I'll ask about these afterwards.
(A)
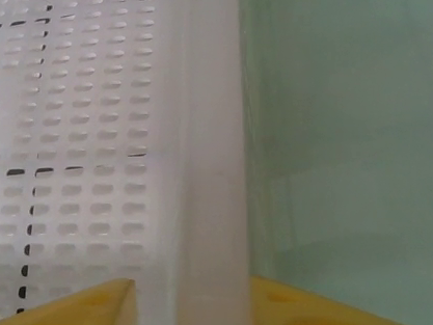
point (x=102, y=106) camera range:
8.5 inches
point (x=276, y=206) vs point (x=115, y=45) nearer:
Point (x=276, y=206)
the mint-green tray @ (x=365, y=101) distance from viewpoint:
7.8 inches
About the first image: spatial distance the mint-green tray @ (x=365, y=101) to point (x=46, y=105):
6.5 inches
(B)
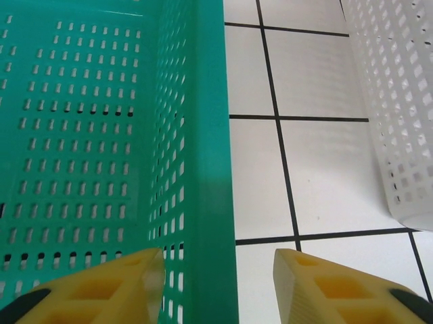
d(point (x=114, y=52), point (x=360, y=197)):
9.1 inches
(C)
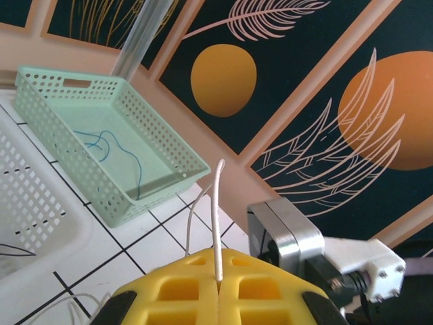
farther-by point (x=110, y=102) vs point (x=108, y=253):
11.2 inches
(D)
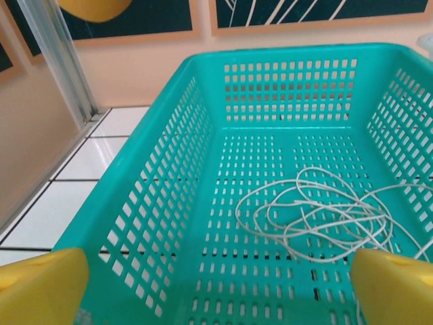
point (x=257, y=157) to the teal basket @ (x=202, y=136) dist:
2.9 inches
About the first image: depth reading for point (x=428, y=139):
7.5 inches
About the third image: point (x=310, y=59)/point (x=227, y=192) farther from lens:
Point (x=227, y=192)
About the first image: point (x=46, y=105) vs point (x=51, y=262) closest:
Point (x=51, y=262)
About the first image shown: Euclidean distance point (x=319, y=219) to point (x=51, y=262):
4.9 inches
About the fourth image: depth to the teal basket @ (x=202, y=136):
12.9 inches
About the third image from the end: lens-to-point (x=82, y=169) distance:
7.1 inches
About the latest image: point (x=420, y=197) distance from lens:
9.1 inches
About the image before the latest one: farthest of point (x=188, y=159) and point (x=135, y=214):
Point (x=188, y=159)
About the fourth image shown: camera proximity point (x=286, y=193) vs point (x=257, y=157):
Point (x=286, y=193)
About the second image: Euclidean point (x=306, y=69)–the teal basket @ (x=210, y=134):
7.5 inches
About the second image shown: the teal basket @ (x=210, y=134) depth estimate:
3.7 inches
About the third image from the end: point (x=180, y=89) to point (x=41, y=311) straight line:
3.8 inches
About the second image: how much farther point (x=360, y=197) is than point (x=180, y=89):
3.5 inches
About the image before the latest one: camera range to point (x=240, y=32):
24.6 inches
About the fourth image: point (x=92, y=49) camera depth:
18.7 inches
